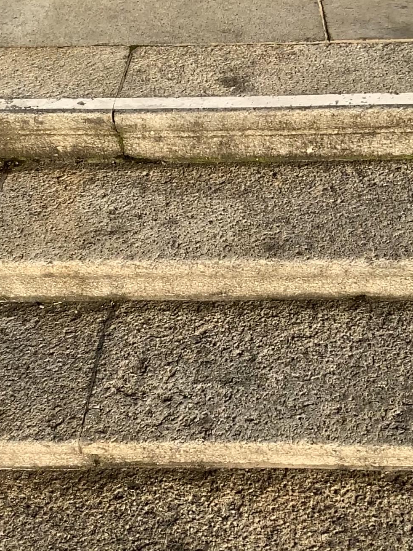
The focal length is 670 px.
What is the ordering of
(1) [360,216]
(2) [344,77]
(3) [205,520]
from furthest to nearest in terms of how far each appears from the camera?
(2) [344,77]
(1) [360,216]
(3) [205,520]

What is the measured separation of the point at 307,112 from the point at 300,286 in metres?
0.38

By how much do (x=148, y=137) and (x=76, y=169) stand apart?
187 millimetres

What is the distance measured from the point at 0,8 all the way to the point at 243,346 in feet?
4.19

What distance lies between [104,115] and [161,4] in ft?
2.07

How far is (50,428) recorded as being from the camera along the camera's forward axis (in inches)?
45.1

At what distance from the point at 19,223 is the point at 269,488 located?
706 mm

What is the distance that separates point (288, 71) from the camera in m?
1.51

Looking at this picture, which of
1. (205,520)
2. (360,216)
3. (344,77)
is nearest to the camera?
(205,520)

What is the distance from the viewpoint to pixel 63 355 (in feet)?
4.16

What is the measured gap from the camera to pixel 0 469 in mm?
1237

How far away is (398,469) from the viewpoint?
118 cm

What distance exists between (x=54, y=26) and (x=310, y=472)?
1.30 metres

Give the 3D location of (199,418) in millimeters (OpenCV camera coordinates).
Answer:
(-12, 244, 1140)

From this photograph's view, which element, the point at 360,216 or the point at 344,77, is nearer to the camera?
the point at 360,216

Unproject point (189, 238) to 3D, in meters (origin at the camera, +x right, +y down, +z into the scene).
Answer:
(-0.03, -0.07, 1.29)

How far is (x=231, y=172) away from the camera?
147 centimetres

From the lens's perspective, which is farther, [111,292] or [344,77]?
[344,77]

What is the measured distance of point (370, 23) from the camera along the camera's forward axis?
1.70 m

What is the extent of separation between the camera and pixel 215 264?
4.09 feet

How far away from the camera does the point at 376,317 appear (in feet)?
4.25

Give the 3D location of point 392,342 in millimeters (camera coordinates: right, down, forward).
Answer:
(348, 127, 1244)
